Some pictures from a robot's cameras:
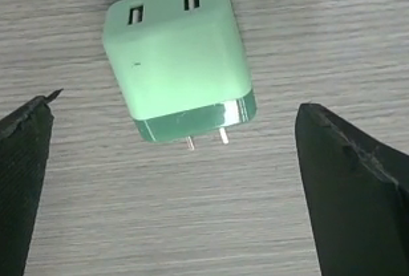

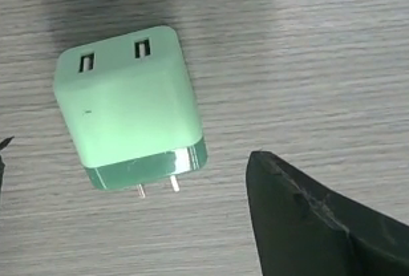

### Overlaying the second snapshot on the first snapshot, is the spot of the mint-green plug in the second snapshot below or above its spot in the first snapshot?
Below

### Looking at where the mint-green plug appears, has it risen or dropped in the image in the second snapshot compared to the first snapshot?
Dropped

